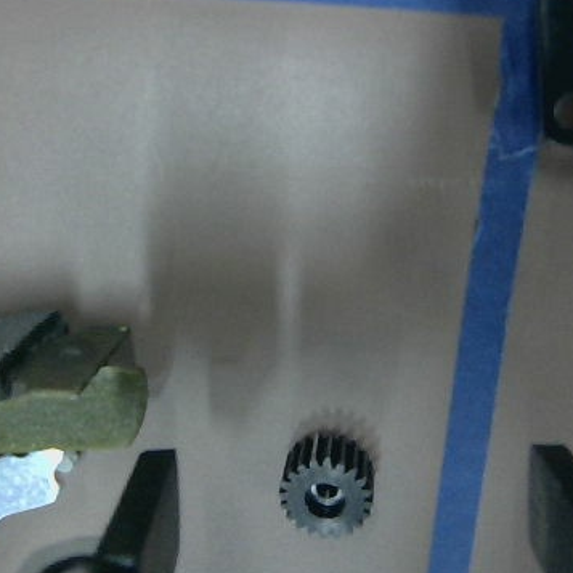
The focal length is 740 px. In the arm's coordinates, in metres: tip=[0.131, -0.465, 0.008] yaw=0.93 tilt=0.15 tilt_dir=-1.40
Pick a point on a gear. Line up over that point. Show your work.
Gear: at (326, 488)
Where the gripper would land: (352, 450)
Error right in the picture ≈ -0.006 m
Error up in the picture ≈ -0.011 m
Picture right, in the arm's axes = (cos(yaw), sin(yaw)) = (cos(0.93), sin(0.93)) = (0.598, 0.802)
Picture up, in the arm's axes = (-sin(yaw), cos(yaw)) = (-0.802, 0.598)
Move = error right · picture right + error up · picture up = -0.006 · (0.598, 0.802) + (-0.011) · (-0.802, 0.598) = (0.005, -0.011) m
Target = tip + move = (0.131, -0.465) + (0.005, -0.011) = (0.136, -0.476) m
Length of the move = √(0.005² + (-0.011)²) = 0.012 m
Already lined up (within 0.02 m)? 0.012 < 0.02, so yes
